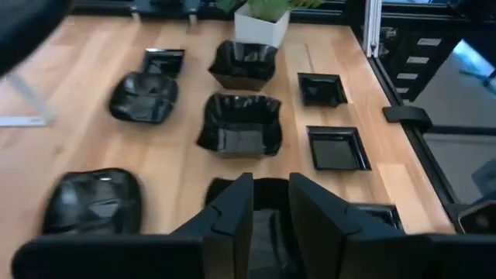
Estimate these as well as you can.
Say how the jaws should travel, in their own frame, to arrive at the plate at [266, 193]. right by 0.6 centimeters, down by 7.4 centimeters, forward by 11.5 centimeters
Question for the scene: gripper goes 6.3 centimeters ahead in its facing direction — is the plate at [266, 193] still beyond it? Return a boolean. true
